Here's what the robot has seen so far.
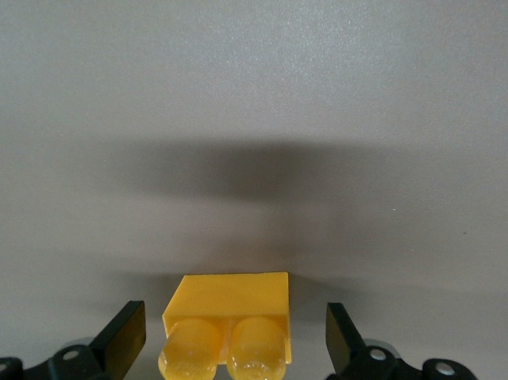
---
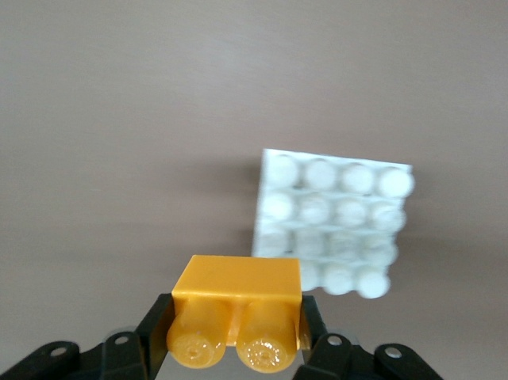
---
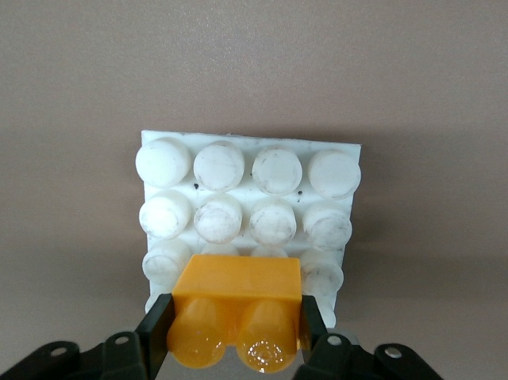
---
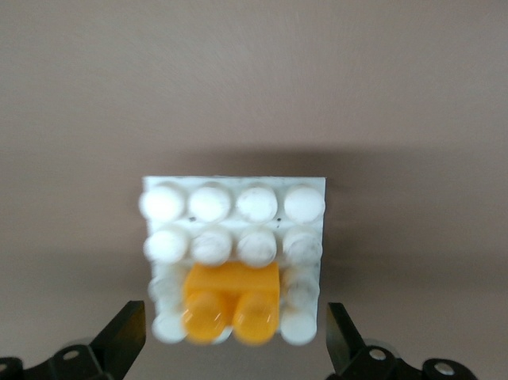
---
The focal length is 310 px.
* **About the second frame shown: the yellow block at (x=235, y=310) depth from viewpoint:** 0.145 m
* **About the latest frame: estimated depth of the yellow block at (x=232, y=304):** 0.186 m
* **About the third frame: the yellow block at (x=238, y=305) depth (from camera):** 0.142 m
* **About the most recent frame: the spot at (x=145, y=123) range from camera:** 0.202 m
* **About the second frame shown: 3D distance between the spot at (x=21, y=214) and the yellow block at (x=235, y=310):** 0.262 m
